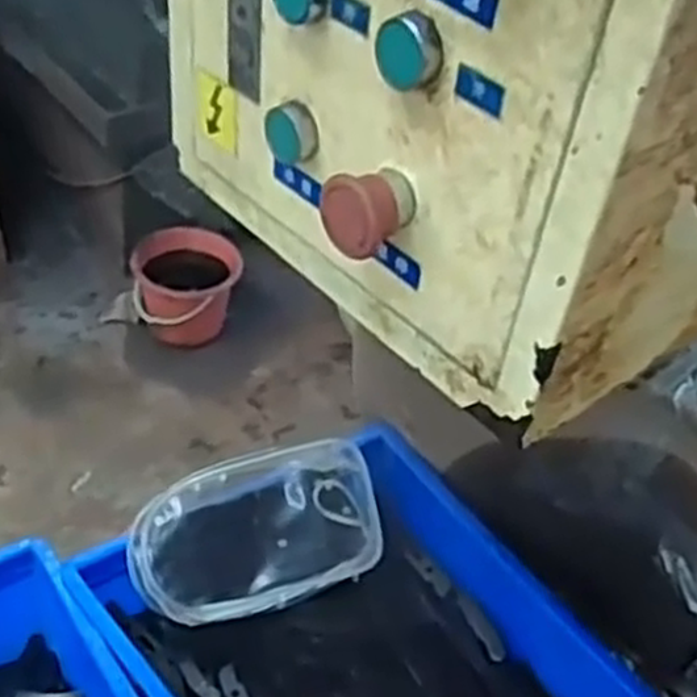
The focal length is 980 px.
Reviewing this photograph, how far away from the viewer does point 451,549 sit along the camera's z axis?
31.16 inches

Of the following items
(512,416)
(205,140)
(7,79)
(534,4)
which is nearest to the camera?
(534,4)

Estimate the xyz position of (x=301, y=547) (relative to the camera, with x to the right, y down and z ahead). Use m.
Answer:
(-0.037, 0.157, 0.755)

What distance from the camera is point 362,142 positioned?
18.70 inches

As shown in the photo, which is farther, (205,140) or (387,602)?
(387,602)

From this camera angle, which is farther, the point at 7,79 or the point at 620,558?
the point at 7,79

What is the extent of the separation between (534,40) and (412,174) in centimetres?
9.4

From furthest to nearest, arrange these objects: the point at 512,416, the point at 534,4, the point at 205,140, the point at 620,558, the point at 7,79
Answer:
the point at 7,79
the point at 620,558
the point at 205,140
the point at 512,416
the point at 534,4

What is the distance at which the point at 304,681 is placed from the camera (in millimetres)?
731

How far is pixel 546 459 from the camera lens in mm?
726

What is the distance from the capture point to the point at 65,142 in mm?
2163

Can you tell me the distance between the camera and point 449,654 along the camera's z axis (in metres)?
0.753

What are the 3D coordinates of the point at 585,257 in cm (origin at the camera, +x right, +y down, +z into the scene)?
(9.1, -3.3, 40.0)

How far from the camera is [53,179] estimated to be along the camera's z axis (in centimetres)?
222.2

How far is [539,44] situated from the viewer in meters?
0.379

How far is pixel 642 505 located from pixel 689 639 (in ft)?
0.365

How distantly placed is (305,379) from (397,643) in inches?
41.26

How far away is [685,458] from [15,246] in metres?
1.896

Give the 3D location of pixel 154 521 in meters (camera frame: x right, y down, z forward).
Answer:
(-0.145, 0.129, 0.712)

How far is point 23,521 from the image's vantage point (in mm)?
1670

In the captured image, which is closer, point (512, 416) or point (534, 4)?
point (534, 4)

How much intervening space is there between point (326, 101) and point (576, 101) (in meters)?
0.147

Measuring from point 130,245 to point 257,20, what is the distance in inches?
64.30
